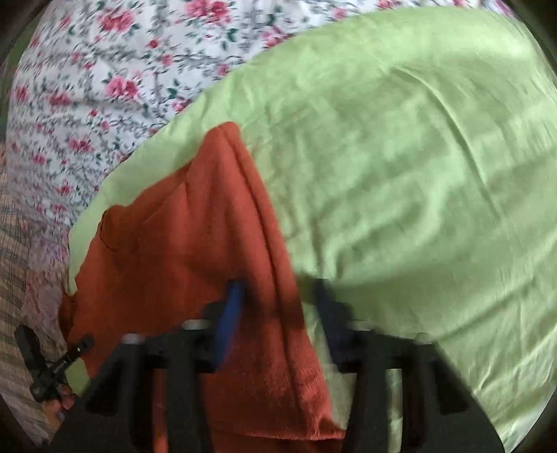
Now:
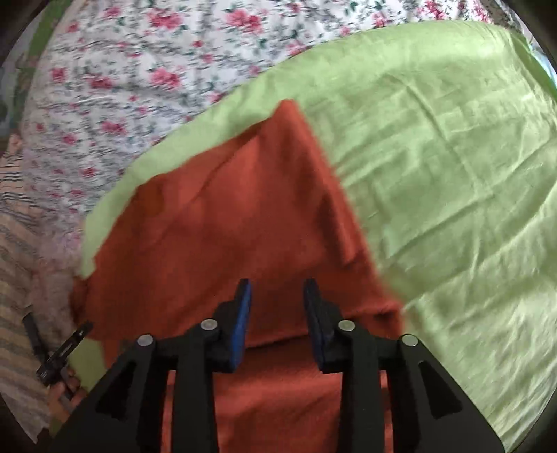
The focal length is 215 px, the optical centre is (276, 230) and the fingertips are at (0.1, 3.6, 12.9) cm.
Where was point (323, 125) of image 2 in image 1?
[300, 149]
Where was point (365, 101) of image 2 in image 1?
[364, 112]
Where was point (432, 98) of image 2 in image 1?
[462, 109]
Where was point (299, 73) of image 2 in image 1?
[277, 70]
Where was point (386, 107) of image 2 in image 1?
[396, 120]
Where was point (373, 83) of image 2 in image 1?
[377, 82]
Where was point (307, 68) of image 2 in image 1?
[287, 62]
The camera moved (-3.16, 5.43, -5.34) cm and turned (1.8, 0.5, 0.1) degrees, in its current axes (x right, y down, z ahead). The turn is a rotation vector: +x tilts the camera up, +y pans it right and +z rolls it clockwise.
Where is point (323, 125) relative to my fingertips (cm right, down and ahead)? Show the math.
Match in image 1: (300, 149)
Lens distortion: too large to triangulate
Depth: about 19.5 cm
Right of the camera: about 4.8 cm
Down from the camera: about -10.6 cm
From the fingertips = (right, down, depth) - fingertips = (4.8, -10.6, 19.5) - (0.1, 3.6, 12.9) = (4.7, -14.2, 6.6) cm
Would the fingertips close on that exact spot? no
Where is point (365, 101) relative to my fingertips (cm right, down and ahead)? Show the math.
Match in image 1: (364, 112)
Lens distortion: too large to triangulate
Depth: about 17.8 cm
Right of the camera: about 9.0 cm
Down from the camera: about -13.2 cm
From the fingertips = (right, down, depth) - fingertips = (9.0, -13.2, 17.8) - (0.1, 3.6, 12.9) = (8.9, -16.8, 4.9) cm
Would the fingertips close on that exact spot? no
